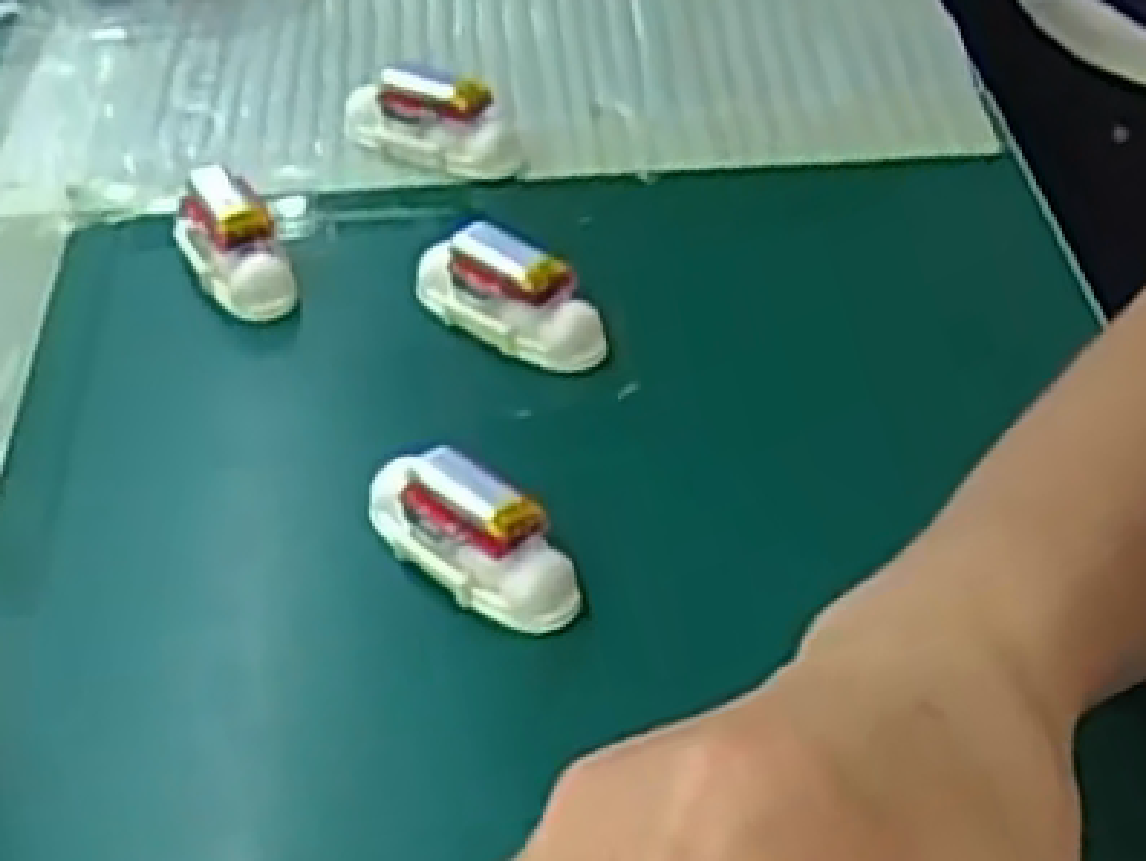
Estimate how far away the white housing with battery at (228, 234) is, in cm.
50.8
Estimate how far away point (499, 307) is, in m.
0.480
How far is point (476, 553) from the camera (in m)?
0.403
